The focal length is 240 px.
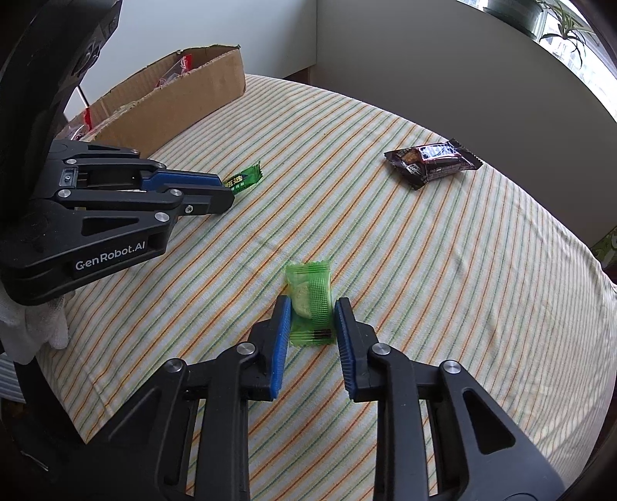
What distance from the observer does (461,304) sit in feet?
0.41

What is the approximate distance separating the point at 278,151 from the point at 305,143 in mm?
25

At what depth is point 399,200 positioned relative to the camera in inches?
6.34

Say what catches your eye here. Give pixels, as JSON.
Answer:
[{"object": "clear green wrapped biscuit", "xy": [311, 303]}]

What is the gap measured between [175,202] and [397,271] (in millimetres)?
128

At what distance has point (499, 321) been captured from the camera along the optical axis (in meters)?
0.12

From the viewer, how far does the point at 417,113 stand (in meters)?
0.54

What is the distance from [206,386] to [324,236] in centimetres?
10.9

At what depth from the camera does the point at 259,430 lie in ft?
0.30

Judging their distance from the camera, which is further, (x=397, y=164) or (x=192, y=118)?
(x=192, y=118)

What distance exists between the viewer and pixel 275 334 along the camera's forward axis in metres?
0.09

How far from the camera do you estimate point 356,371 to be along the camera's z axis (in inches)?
2.68

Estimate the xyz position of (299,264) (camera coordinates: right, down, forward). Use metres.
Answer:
(-0.006, 0.012, 0.134)

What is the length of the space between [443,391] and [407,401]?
17mm

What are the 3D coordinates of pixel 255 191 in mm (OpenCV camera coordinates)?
(-39, -37, 165)

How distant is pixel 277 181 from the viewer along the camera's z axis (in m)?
0.17

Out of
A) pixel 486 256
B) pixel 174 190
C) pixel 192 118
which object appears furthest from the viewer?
pixel 192 118

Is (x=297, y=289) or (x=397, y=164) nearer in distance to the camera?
(x=297, y=289)
